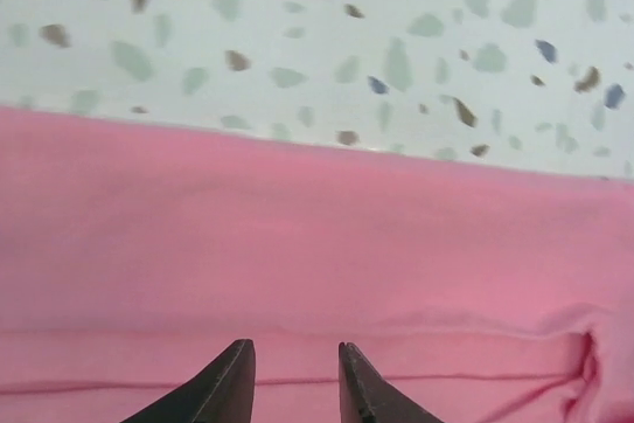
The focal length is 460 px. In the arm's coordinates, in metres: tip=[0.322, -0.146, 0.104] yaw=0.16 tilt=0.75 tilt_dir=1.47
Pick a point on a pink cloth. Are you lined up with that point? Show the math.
Pink cloth: at (109, 249)
Going straight down, the gripper lands at: (259, 301)
Offset right in the picture ≈ -0.071 m
Offset up in the picture ≈ 0.028 m
Picture right, in the arm's axes = (cos(yaw), sin(yaw)) = (cos(0.16), sin(0.16)) = (0.987, 0.159)
Picture up, in the arm's axes = (-sin(yaw), cos(yaw)) = (-0.159, 0.987)
Move = offset right · picture right + offset up · picture up = -0.071 · (0.987, 0.159) + 0.028 · (-0.159, 0.987) = (-0.075, 0.016) m
New position = tip + move = (0.322, -0.146) + (-0.075, 0.016) = (0.247, -0.130) m
Distance to move = √((-0.075)² + 0.016²) = 0.077 m
Lined up (within 0.02 m)? 0.077 ≥ 0.02, so no
